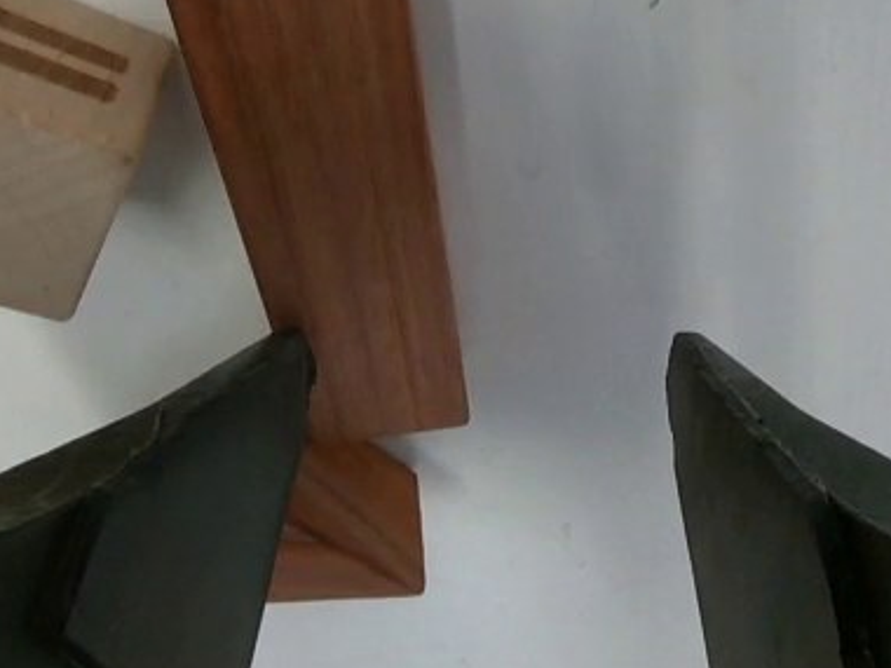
(1) Depth estimate for the reddish-brown bar at x=324, y=172, please. [cm]
Solution: 12.8
(2) Sideways move to line up with the reddish-brown wedge at x=348, y=535, please. [cm]
Solution: left by 2.5
(3) How far should the hand move laterally to line up with the reddish-brown bar at x=324, y=172, in cm?
Solution: left by 2.2
(4) Say the depth of the reddish-brown wedge at x=348, y=535. [cm]
Solution: 16.7
